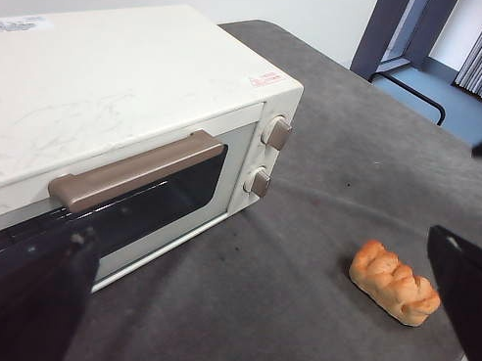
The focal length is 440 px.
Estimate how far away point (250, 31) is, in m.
1.12
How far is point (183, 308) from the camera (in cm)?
45.8
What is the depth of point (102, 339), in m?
0.41
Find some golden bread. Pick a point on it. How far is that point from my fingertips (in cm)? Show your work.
Where the fingertips would meet: pixel (268, 241), depth ~ 12.3 cm
Golden bread: pixel (394, 282), depth ~ 51.3 cm
Forward = object depth - fingertip depth = 51.3 - 12.3 = 39.0 cm
Right of the fingertips ~ 14.7 cm
Down from the fingertips ~ 14.1 cm
Straight-line distance = sqrt(forward**2 + right**2 + down**2) = sqrt(39.0**2 + 14.7**2 + 14.1**2) = 44.0 cm
